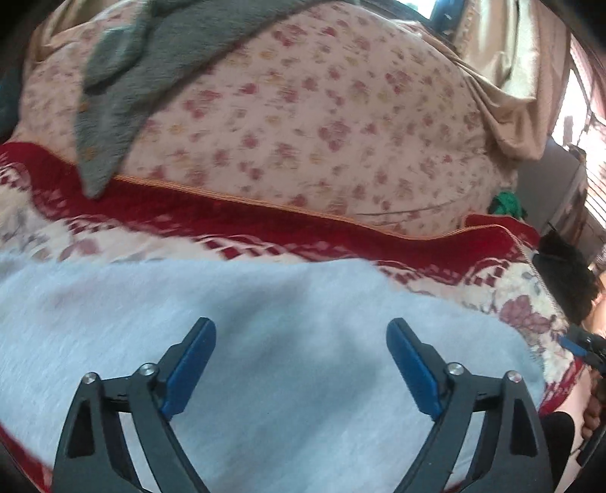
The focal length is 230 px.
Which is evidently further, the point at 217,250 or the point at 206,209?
the point at 206,209

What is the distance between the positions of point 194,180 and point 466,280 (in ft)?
1.918

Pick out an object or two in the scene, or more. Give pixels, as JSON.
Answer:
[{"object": "black cloth", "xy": [564, 273]}, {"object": "green cloth", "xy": [506, 203]}, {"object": "dark grey garment", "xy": [125, 95]}, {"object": "light grey pants", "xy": [265, 341]}]

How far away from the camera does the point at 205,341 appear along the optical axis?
101 mm

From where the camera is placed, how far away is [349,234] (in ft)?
1.393

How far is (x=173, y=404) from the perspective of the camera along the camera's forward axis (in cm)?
6.1

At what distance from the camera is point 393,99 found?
0.396 metres

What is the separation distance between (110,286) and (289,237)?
0.272 m

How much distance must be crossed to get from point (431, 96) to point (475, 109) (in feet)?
0.566

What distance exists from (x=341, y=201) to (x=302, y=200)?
76 millimetres

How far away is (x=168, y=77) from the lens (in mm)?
263

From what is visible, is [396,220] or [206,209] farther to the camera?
[396,220]

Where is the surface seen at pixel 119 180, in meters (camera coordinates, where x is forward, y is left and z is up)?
(0.305, 0.324, 0.133)

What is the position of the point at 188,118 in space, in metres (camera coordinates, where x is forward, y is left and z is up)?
(0.326, 0.201, 0.242)

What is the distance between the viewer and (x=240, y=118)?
348 mm

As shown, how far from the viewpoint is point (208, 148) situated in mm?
345

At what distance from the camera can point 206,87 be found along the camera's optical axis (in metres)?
0.320

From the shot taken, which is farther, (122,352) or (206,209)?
(206,209)
